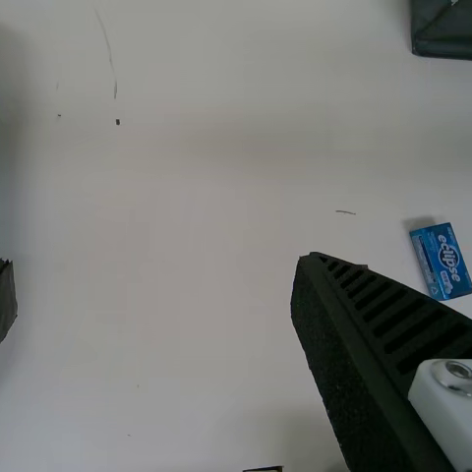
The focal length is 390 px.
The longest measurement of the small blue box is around 7.4 centimeters.
